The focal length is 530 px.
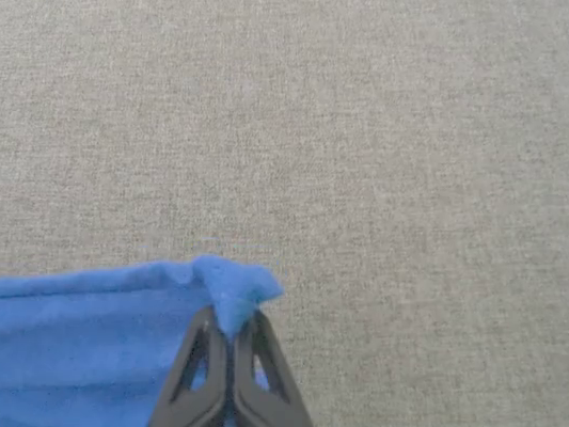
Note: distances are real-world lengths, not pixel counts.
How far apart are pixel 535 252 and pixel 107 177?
0.162 meters

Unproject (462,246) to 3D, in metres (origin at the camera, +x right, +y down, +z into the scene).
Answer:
(0.064, 0.012, 0.196)

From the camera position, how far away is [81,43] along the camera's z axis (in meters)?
0.256

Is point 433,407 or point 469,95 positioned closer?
point 433,407

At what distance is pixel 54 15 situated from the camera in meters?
0.270

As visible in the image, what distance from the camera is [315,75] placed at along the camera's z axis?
0.800 ft

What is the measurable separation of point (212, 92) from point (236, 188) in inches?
2.11

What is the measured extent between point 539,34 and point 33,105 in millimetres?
230

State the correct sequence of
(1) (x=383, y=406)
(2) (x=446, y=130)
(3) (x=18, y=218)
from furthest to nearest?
1. (2) (x=446, y=130)
2. (3) (x=18, y=218)
3. (1) (x=383, y=406)

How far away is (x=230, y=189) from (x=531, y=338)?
11.8 centimetres

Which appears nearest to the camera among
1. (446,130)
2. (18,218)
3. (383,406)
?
(383,406)

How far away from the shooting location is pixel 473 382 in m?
0.168

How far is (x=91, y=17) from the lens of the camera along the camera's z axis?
269 millimetres

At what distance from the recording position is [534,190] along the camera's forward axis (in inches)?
8.31

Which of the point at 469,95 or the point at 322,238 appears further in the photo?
the point at 469,95

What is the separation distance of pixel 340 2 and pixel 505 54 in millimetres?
81

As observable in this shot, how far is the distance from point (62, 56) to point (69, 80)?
19 mm

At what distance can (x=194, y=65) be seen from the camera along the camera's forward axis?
0.246 meters

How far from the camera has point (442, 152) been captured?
0.724 ft

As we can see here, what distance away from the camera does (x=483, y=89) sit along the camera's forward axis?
241mm

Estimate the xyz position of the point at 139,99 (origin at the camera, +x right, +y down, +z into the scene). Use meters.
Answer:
(-0.063, -0.049, 0.233)

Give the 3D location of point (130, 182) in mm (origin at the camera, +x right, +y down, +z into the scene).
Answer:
(-60, -12, 205)

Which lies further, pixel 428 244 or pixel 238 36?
pixel 238 36
